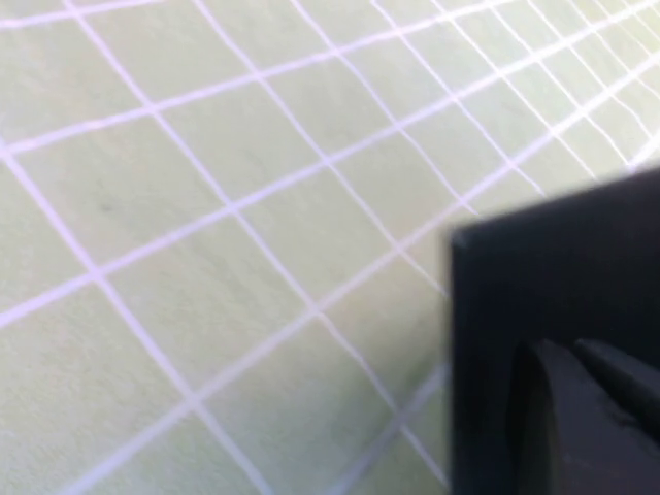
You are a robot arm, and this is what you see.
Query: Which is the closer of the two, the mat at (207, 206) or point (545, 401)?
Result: point (545, 401)
